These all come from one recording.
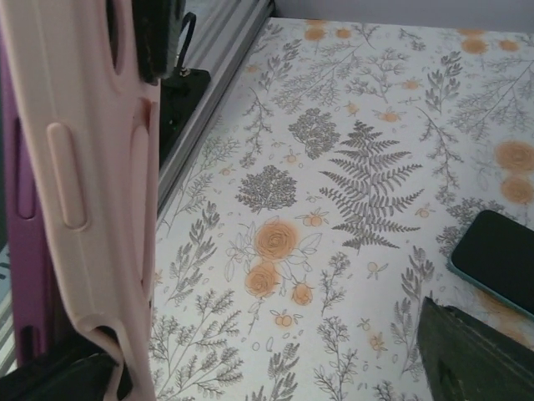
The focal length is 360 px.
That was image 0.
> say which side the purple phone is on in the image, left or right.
left
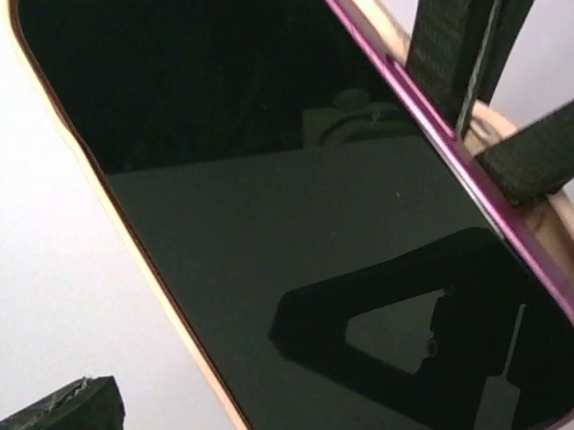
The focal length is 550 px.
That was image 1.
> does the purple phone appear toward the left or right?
right
